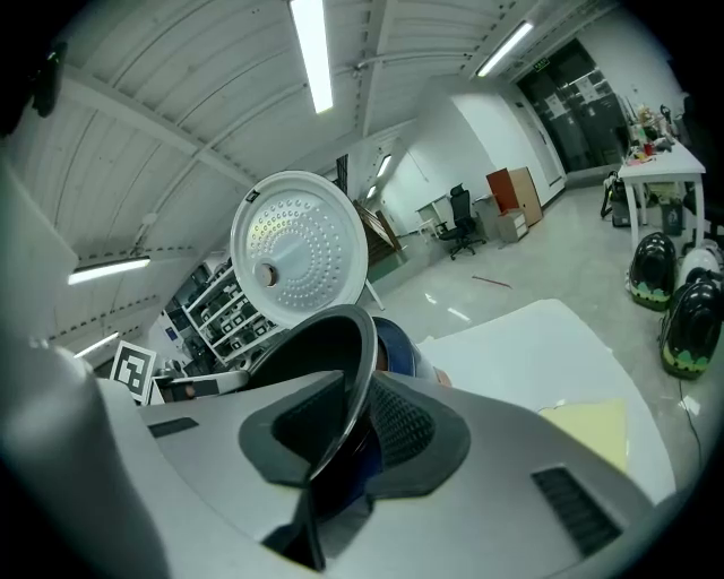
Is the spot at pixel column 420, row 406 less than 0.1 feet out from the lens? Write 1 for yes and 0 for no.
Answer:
0
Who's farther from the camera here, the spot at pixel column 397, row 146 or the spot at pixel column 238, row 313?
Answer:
The spot at pixel column 397, row 146.
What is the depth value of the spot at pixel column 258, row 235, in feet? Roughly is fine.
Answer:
Roughly 1 foot.
